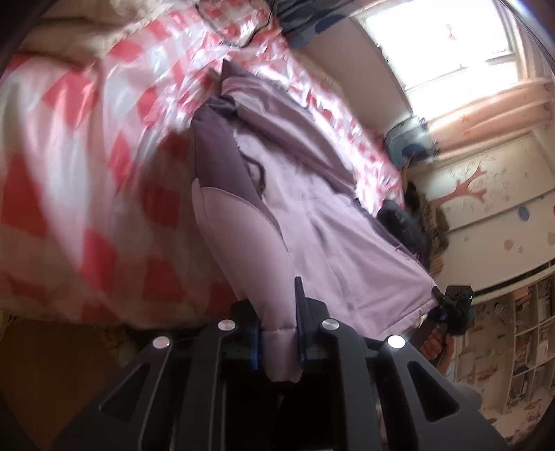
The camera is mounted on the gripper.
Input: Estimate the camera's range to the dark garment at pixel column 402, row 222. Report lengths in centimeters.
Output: 85.9
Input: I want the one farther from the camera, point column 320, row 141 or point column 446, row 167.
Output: point column 446, row 167
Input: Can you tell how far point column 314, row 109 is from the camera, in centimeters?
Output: 81.2
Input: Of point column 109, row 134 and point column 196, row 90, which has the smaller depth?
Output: point column 109, row 134
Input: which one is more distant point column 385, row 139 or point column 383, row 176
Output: point column 385, row 139
